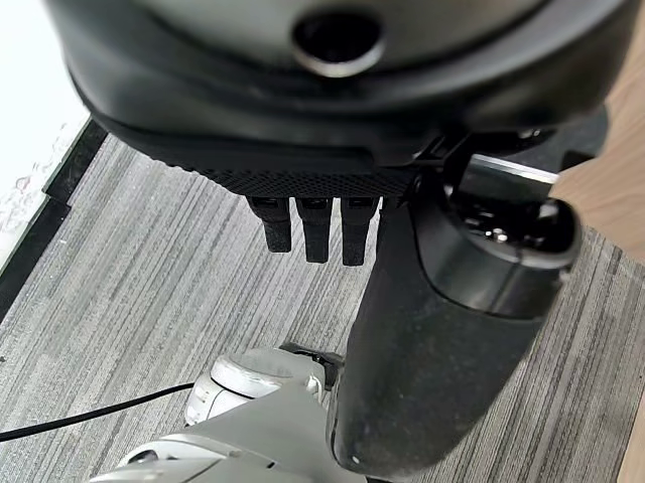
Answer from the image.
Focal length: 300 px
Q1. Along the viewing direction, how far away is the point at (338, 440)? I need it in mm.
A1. 92mm

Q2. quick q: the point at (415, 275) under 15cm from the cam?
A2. Yes

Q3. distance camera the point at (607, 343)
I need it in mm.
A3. 540mm

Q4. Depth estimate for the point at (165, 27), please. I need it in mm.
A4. 41mm

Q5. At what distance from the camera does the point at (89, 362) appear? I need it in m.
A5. 0.563m

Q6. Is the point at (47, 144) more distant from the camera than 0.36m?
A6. Yes

